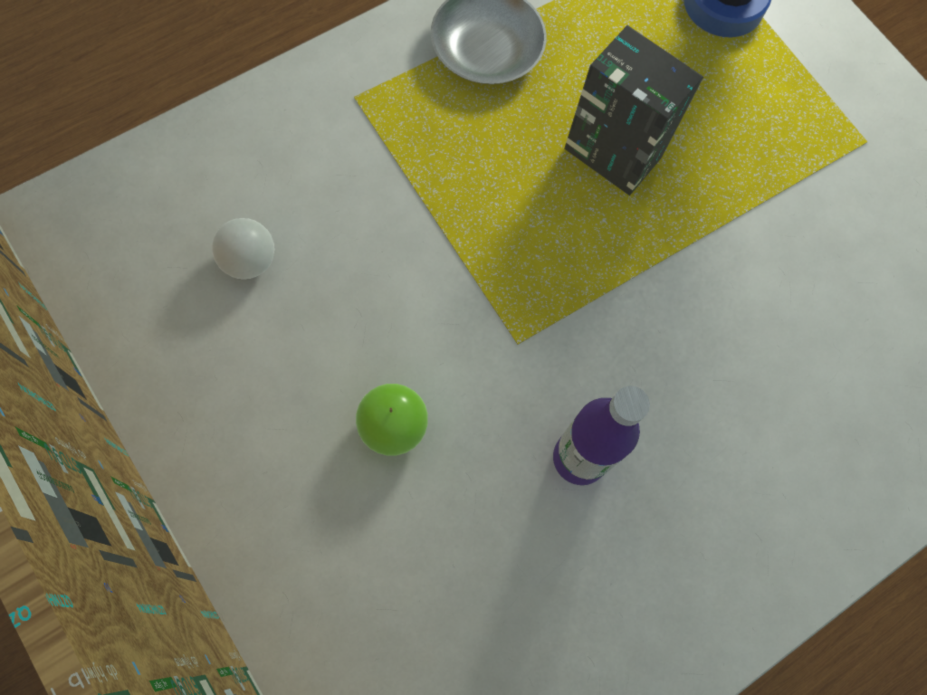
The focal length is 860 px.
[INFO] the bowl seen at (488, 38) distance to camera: 1.086 meters
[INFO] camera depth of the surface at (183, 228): 0.989 meters
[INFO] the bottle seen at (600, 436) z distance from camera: 0.766 meters
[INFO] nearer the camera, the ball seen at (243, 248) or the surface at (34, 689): the ball seen at (243, 248)
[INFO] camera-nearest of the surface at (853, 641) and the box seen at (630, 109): the box seen at (630, 109)
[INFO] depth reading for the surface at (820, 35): 1.123 meters
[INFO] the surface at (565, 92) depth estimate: 1.071 meters
